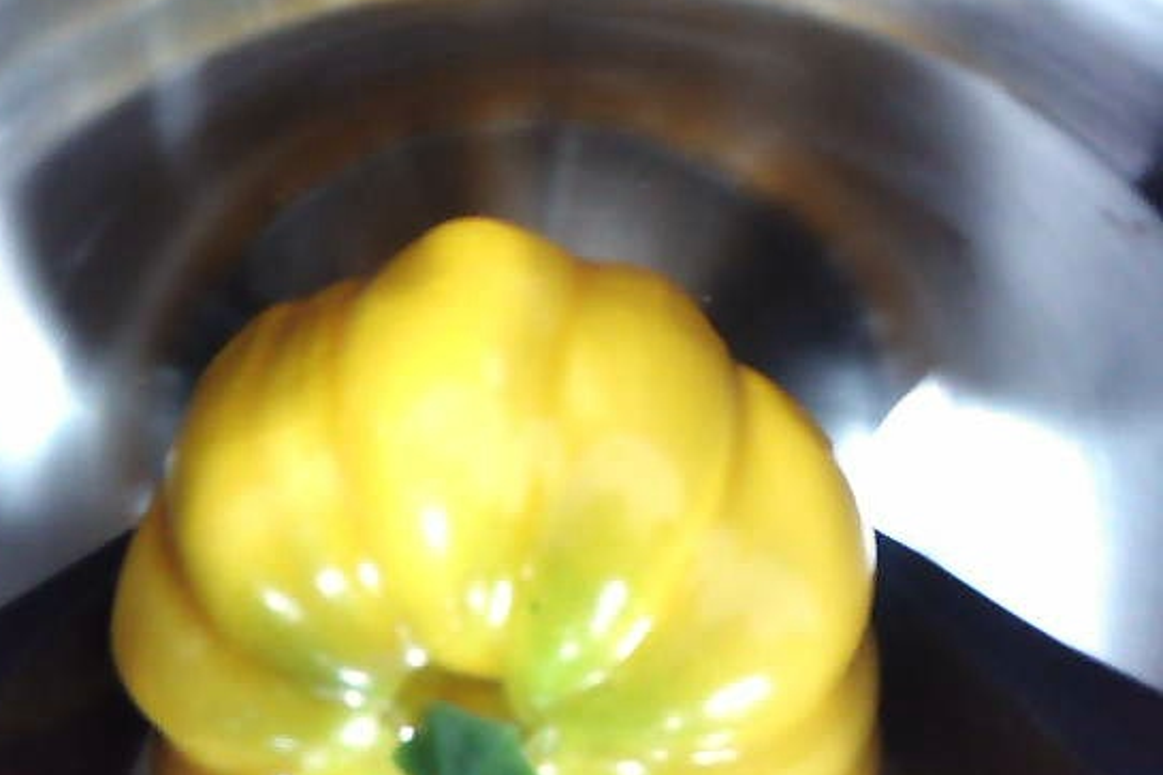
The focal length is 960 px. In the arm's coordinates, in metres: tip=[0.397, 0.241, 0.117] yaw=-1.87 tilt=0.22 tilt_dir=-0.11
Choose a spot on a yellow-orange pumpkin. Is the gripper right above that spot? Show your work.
Yellow-orange pumpkin: pixel (481, 438)
Going straight down, the gripper lands at: (504, 535)
Offset right in the image ~ 0.000 m
Offset up in the image ~ 0.027 m
Image right, in the arm's axes = (cos(yaw), sin(yaw)) = (cos(-1.87), sin(-1.87)) = (-0.295, -0.956)
Image up, in the arm's axes = (-sin(yaw), cos(yaw)) = (0.956, -0.295)
Move = offset right * image right + offset up * image up = 0.000 * (-0.295, -0.956) + 0.027 * (0.956, -0.295) = (0.026, -0.008) m
Target = tip + move = (0.397, 0.241) + (0.026, -0.008) = (0.423, 0.233) m
Length of the move = sqrt(0.026**2 + (-0.008)**2) = 0.027 m
Lined up (within 0.02 m)? 0.027 >= 0.02, so no
